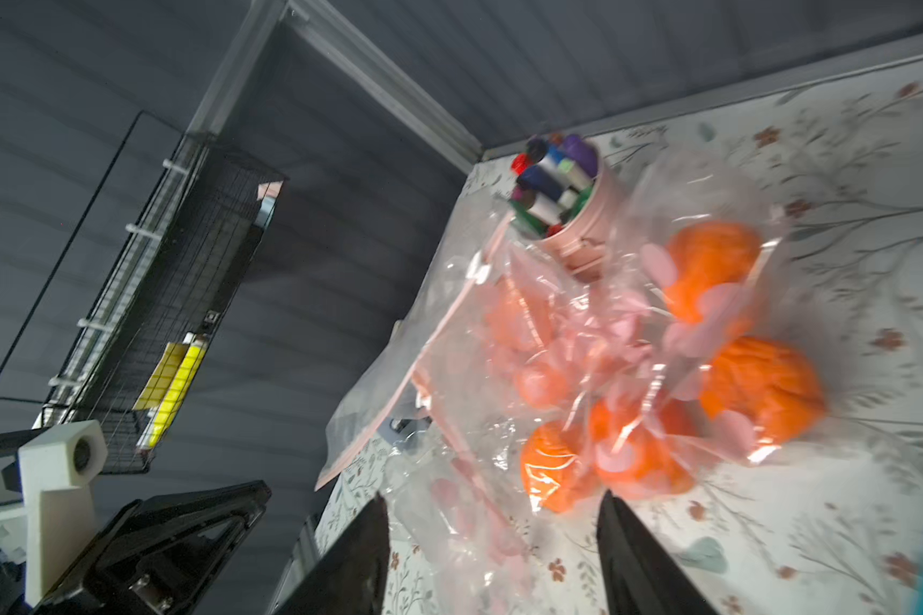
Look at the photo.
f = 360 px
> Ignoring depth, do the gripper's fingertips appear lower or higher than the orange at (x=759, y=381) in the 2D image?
Lower.
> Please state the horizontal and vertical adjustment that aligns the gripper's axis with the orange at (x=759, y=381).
0.152 meters to the right and 0.041 meters down.
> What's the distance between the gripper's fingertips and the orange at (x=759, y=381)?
~0.193 meters.
